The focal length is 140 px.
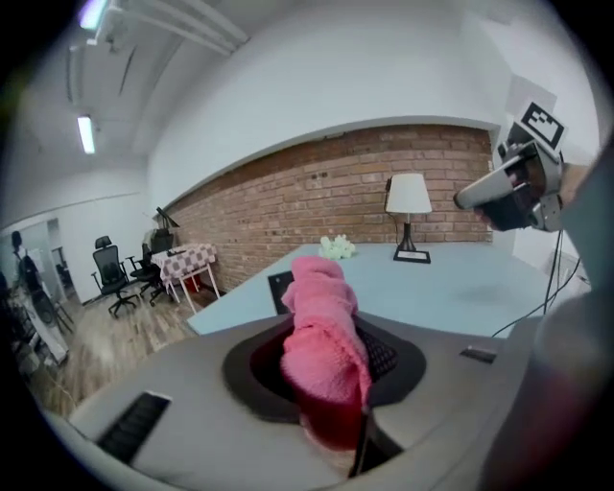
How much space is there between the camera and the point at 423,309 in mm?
277

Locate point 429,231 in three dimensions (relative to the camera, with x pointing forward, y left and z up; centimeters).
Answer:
(69.7, -65.5, 6.0)

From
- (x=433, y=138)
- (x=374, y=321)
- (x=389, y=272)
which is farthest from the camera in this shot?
(x=433, y=138)

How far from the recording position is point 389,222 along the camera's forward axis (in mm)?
775

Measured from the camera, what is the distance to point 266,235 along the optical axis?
1.139m

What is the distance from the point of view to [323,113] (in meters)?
0.617

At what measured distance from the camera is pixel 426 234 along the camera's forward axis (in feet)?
2.323

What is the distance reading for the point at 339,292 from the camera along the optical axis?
102 mm

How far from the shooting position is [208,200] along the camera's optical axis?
1.345 m

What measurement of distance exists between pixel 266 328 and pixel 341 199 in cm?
85.5

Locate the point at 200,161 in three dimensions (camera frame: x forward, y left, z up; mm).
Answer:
(1073, 1095, 778)

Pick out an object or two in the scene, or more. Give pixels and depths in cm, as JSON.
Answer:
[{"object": "pink cloth", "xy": [326, 336], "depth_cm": 6.6}]

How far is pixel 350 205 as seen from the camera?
838mm

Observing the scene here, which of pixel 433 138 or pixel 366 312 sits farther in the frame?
pixel 433 138

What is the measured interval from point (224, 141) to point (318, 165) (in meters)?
0.829

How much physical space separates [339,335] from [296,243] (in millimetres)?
989

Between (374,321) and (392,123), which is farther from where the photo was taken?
(392,123)

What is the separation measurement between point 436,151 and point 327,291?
3.177 ft
